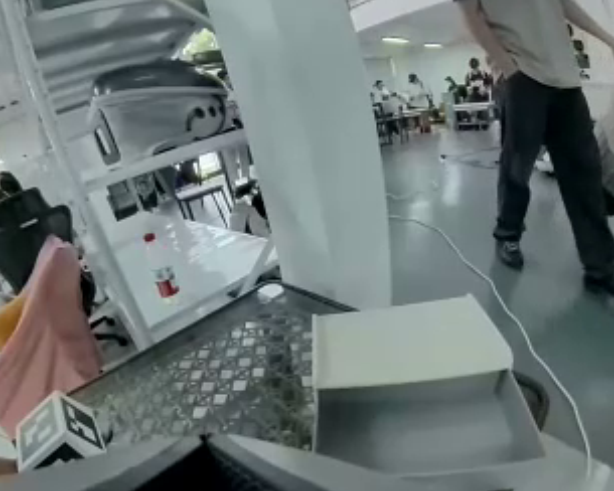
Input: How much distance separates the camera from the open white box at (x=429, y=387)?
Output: Somewhere near 363 mm.
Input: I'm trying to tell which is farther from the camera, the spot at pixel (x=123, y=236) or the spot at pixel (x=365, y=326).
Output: The spot at pixel (x=123, y=236) is more distant.
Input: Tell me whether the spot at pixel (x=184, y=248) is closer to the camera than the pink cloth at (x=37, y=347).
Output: No
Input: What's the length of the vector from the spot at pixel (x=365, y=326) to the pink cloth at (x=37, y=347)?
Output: Roughly 1165 mm in a straight line.
